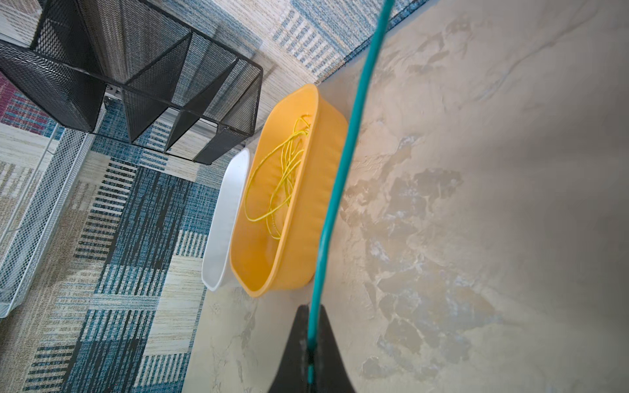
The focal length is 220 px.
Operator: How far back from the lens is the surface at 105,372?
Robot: Roughly 55.4 cm.
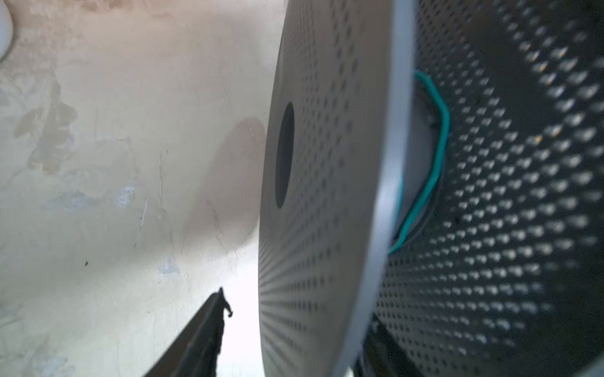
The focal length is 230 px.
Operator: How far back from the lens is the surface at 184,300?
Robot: Roughly 20.2 cm.
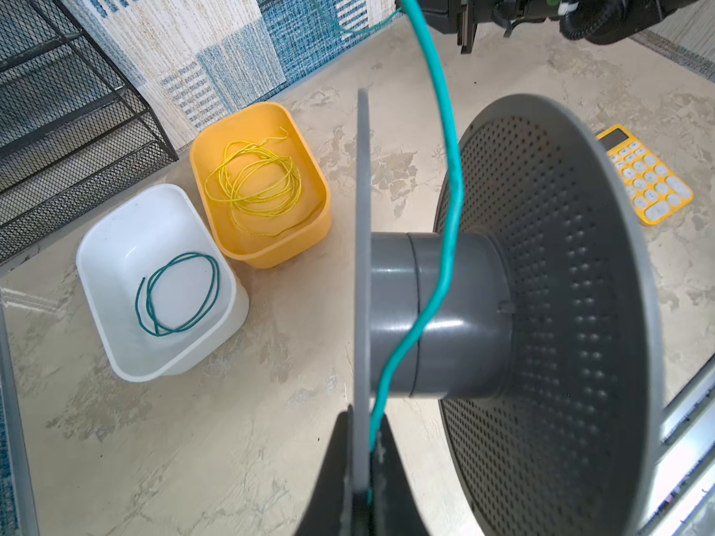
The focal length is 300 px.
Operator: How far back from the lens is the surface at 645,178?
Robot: Roughly 40.3 cm.
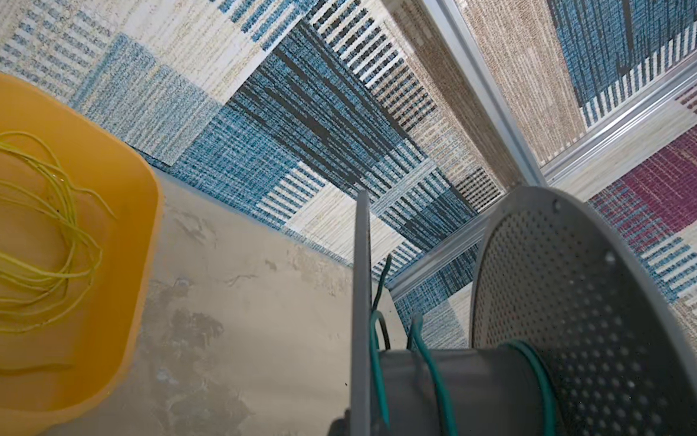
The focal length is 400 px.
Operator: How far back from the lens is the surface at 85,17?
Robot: Roughly 40.4 cm.
